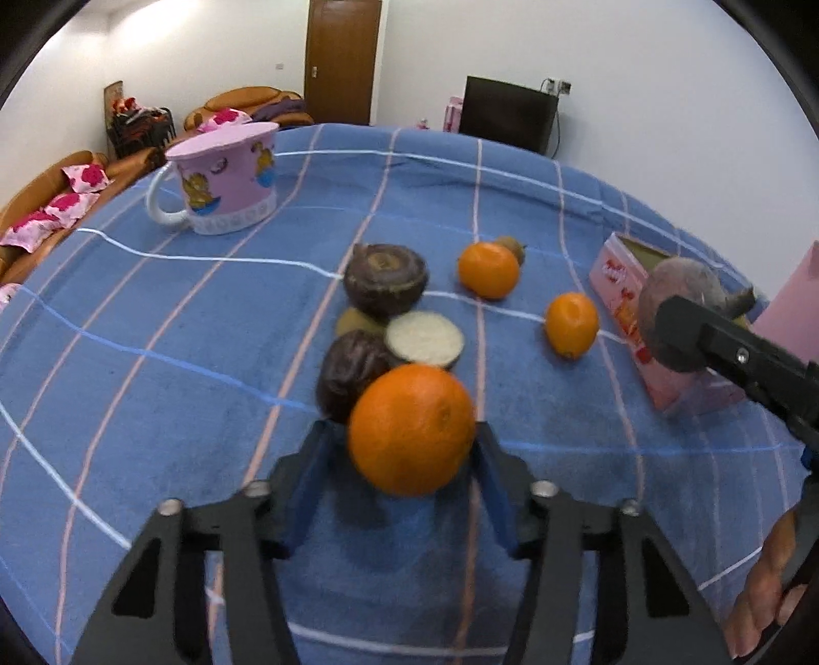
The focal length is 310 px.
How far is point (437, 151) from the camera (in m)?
0.27
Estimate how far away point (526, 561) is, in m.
0.10
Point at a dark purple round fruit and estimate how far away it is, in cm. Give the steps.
Position in the image: (385, 278)
Edge pixels: (350, 262), (420, 297)
Size in pixels = sqrt((420 - 350)^2 + (297 - 262)^2) = 78 px
Physical size ≈ 3.6 cm
Depth = focal length * physical size / size in pixels = 310 * 3.6 / 78 = 14.3 cm
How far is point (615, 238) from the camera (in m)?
0.20
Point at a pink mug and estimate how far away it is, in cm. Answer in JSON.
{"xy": [225, 167], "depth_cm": 18.0}
